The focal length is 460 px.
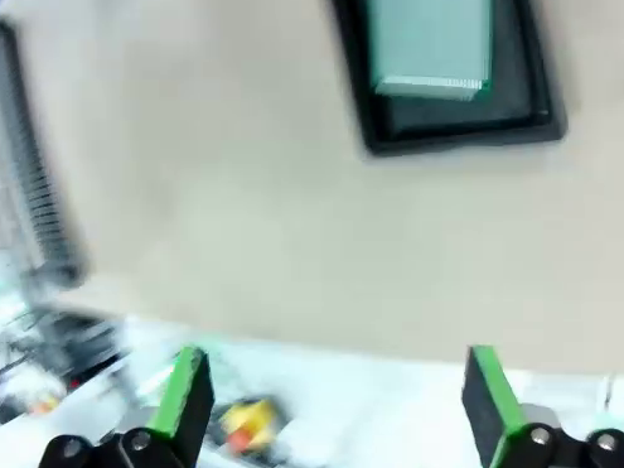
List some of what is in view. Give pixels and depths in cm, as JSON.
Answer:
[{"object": "tray", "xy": [354, 71], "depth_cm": 29.8}, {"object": "PCB", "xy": [431, 4], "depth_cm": 26.4}]

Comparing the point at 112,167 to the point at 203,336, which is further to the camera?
the point at 203,336

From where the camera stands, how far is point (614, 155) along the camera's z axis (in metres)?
0.242

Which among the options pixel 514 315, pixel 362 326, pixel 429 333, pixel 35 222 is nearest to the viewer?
pixel 514 315

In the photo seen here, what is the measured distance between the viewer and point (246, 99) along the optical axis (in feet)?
1.290

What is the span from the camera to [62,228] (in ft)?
2.258

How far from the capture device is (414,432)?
0.643m

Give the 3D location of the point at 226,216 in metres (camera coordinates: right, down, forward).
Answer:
(-0.089, -0.018, 0.466)

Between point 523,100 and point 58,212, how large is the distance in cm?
70.5

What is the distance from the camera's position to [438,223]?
33.5 centimetres

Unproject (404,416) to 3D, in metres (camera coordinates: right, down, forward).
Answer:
(0.139, 0.279, 0.644)

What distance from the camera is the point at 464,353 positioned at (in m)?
0.365

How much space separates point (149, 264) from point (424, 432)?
1.543ft

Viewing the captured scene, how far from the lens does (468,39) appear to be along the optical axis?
0.855ft

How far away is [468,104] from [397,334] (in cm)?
21.6

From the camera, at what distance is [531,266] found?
30.3 cm

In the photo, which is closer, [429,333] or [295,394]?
[429,333]

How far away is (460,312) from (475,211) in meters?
0.089
